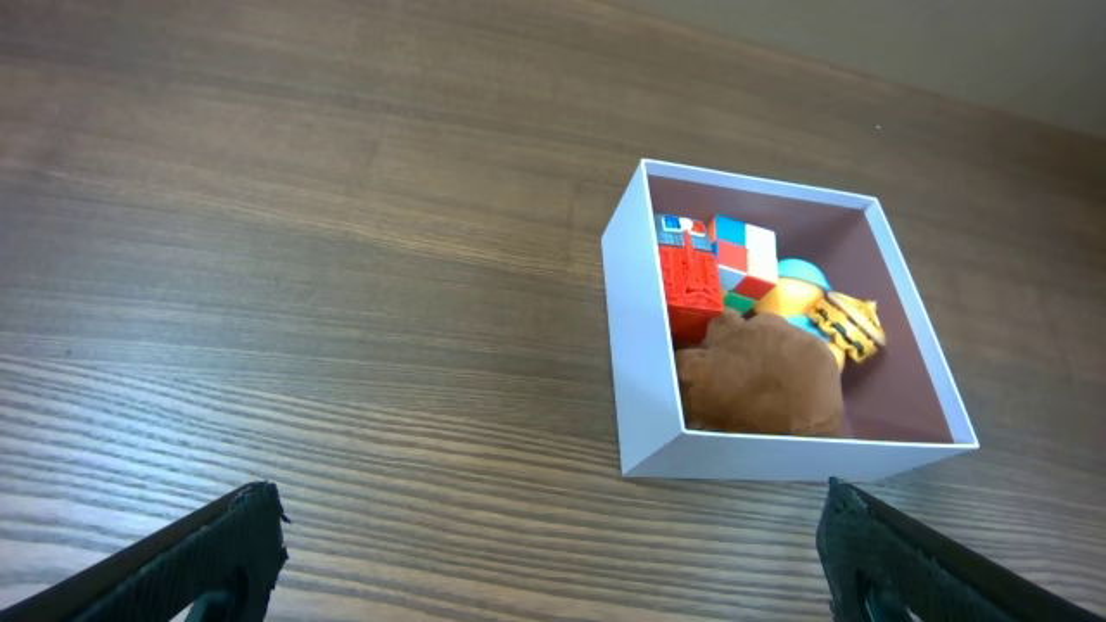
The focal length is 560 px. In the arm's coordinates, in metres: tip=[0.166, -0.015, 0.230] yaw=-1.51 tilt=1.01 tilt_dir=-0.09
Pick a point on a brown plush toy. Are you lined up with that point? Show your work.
Brown plush toy: at (757, 374)
Where the gripper would land if it went straight down: (446, 598)
Gap right in the image ≈ 0.170 m
Gap up in the image ≈ 0.121 m
Image right, in the arm's axes = (cos(yaw), sin(yaw)) = (cos(-1.51), sin(-1.51)) = (0.061, -0.998)
Image up, in the arm's axes = (-sin(yaw), cos(yaw)) = (0.998, 0.061)
Move = gap right · image right + gap up · image up = 0.170 · (0.061, -0.998) + 0.121 · (0.998, 0.061) = (0.131, -0.162) m
New position = tip + move = (0.166, -0.015) + (0.131, -0.162) = (0.297, -0.177) m
Distance to move = √(0.131² + (-0.162)²) = 0.208 m
Lined up (within 0.02 m)? 0.208 ≥ 0.02, so no
